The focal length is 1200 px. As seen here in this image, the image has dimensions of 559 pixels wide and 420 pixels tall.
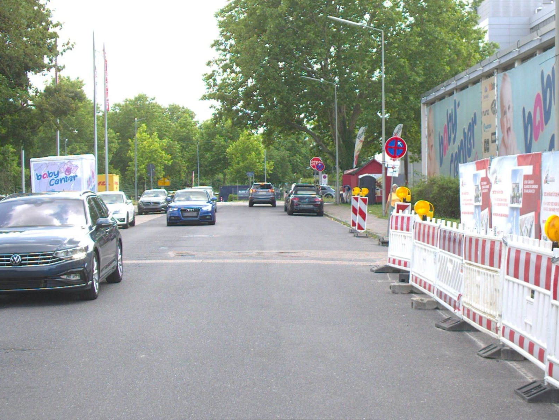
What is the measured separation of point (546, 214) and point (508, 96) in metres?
38.5

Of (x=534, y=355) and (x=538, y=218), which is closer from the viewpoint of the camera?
(x=534, y=355)

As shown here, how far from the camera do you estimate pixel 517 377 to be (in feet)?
33.1

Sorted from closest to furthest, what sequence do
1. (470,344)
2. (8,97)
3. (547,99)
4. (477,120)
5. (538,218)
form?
(470,344), (538,218), (547,99), (477,120), (8,97)

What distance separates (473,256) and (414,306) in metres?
2.65

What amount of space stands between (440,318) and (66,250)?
16.1 ft

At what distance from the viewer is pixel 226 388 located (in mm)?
9138

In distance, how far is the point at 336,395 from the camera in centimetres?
887

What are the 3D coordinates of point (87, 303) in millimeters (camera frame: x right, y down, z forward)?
(-2513, 1219, 15702)

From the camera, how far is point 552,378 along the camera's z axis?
1001 cm

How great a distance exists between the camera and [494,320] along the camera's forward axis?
11.5 meters

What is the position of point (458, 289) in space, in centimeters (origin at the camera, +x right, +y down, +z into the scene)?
(213, 94, 1425)

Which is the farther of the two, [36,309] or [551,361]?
[36,309]

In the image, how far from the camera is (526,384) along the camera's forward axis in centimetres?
976

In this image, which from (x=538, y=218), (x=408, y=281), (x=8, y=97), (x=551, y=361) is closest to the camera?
(x=551, y=361)

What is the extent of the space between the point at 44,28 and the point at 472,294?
54.1 m

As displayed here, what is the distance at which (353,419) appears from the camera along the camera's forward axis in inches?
315

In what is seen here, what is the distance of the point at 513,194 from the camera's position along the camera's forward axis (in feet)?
63.9

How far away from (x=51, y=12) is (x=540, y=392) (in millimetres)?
54744

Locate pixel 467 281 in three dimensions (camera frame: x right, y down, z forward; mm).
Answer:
(2140, 800, 13569)

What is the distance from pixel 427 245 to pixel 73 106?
58.5 metres

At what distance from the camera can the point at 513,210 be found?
19440 millimetres

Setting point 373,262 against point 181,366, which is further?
point 373,262
